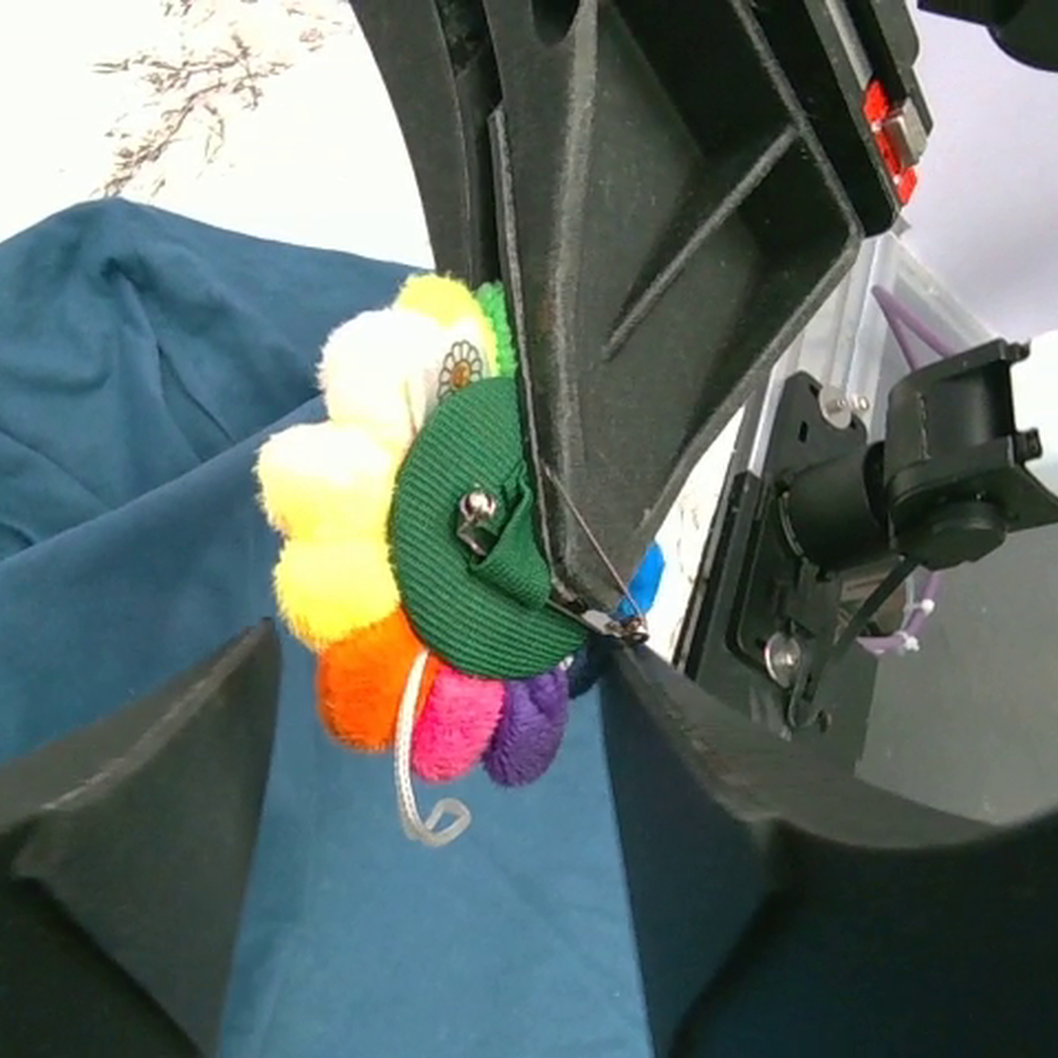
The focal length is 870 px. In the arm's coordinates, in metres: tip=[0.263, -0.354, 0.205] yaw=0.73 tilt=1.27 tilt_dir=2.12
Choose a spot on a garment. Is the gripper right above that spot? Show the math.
Garment: pixel (29, 441)
Spot straight below the gripper: (437, 649)
Error right in the picture ≈ -0.067 m
Error up in the picture ≈ 0.098 m
Picture right, in the arm's axes = (cos(yaw), sin(yaw)) = (cos(0.73), sin(0.73)) = (0.745, 0.667)
Picture up, in the arm's axes = (-sin(yaw), cos(yaw)) = (-0.667, 0.745)
Move = error right × picture right + error up × picture up = -0.067 × (0.745, 0.667) + 0.098 × (-0.667, 0.745) = (-0.115, 0.028) m
Goal = tip + move = (0.263, -0.354) + (-0.115, 0.028) = (0.148, -0.326) m
Length of the move = √((-0.115)² + 0.028²) = 0.118 m
Lined up (within 0.02 m)? 0.118 ≥ 0.02, so no
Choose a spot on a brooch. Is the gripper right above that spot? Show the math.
Brooch: pixel (426, 552)
Spot straight below the gripper: (437, 649)
Error right in the picture ≈ -0.021 m
Error up in the picture ≈ 0.002 m
Picture right, in the arm's axes = (cos(yaw), sin(yaw)) = (cos(0.73), sin(0.73)) = (0.745, 0.667)
Picture up, in the arm's axes = (-sin(yaw), cos(yaw)) = (-0.667, 0.745)
Move = error right × picture right + error up × picture up = -0.021 × (0.745, 0.667) + 0.002 × (-0.667, 0.745) = (-0.017, -0.013) m
Goal = tip + move = (0.263, -0.354) + (-0.017, -0.013) = (0.246, -0.367) m
Length of the move = √((-0.017)² + (-0.013)²) = 0.021 m
Lined up (within 0.02 m)? 0.021 ≥ 0.02, so no
